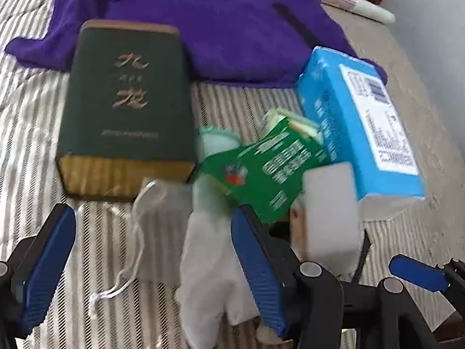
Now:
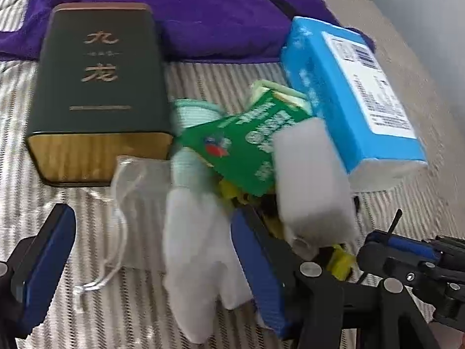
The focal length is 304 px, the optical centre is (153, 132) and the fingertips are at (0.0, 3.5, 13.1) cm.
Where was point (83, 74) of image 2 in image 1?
[114, 98]
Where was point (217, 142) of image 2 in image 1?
[235, 171]
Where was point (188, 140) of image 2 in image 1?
[209, 167]
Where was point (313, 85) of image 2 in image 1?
[327, 116]
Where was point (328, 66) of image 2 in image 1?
[343, 100]
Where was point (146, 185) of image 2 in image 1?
[165, 205]
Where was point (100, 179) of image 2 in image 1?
[121, 196]
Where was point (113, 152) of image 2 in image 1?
[135, 171]
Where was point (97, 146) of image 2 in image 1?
[120, 164]
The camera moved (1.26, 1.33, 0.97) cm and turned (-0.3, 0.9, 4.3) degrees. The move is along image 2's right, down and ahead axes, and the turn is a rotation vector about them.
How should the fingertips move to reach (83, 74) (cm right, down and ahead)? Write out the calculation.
In image 1: (114, 98)
Lens distortion: small
Without the rotation = (114, 98) rotated by (0.3, -0.9, -4.3) degrees = (107, 100)
Disparity in y = 100 - 74 = 26 px
Pixels from centre = 100 - 132 = -32 px
Depth = (focal length * move down - pixels from centre * move ahead) / disparity = (304 * 1.33 - (-32) * 0.97) / 26 = (404.32 - (-31.04)) / 26 = 435.36 / 26 = 16.7 cm
Right of the camera: about -4.0 cm
Down from the camera: about -3.3 cm
Offset = (right, down, depth) - fingertips = (-4.0, -3.3, 16.7) - (0.0, 3.5, 13.1) = (-4.0, -6.8, 3.6) cm
If I closed now, would that point be between the fingertips? no
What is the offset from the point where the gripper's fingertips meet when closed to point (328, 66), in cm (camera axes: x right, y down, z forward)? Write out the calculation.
In image 1: (343, 100)
Lens distortion: too large to triangulate
Estimated depth: about 21.1 cm
Right of the camera: about 14.1 cm
Down from the camera: about -5.3 cm
Offset = (right, down, depth) - fingertips = (14.1, -5.3, 21.1) - (0.0, 3.5, 13.1) = (14.1, -8.8, 8.0) cm
If I closed now, would that point be between the fingertips? no
